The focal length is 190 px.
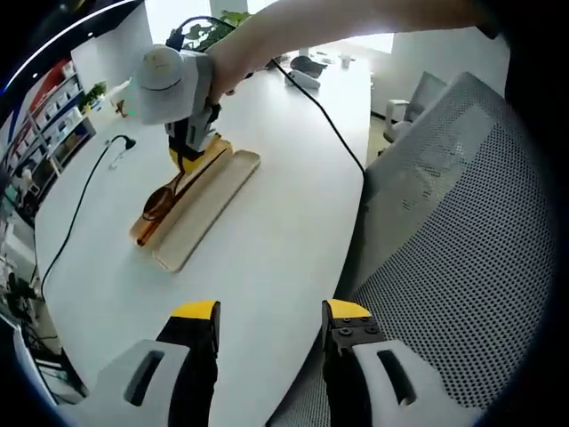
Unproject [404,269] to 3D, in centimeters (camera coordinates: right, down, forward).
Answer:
(12.6, 5.5, 15.5)

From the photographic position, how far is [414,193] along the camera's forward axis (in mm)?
186

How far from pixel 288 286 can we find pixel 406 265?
0.14 meters

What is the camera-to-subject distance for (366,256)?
21.9cm

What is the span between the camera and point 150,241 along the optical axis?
226mm

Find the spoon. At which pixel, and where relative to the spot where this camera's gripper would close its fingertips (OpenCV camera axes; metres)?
(160, 200), offset (-0.165, -0.071, 0.102)

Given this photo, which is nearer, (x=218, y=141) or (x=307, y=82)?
(x=218, y=141)

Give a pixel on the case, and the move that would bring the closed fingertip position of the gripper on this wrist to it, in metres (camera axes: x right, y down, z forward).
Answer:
(210,200), offset (-0.105, -0.073, 0.154)

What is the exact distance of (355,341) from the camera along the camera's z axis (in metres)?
0.07

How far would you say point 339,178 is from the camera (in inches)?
11.80

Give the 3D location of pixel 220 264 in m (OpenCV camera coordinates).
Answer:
(-0.075, 0.062, 0.224)

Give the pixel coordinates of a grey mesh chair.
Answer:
(454, 222)

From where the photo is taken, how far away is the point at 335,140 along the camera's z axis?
36.0 centimetres

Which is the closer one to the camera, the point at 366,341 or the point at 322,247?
the point at 366,341

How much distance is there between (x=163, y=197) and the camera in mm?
230

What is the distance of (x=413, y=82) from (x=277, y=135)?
218.0 centimetres

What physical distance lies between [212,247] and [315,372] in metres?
0.20

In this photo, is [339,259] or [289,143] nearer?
[339,259]

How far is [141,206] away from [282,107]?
0.41 m

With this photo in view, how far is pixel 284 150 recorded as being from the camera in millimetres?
339
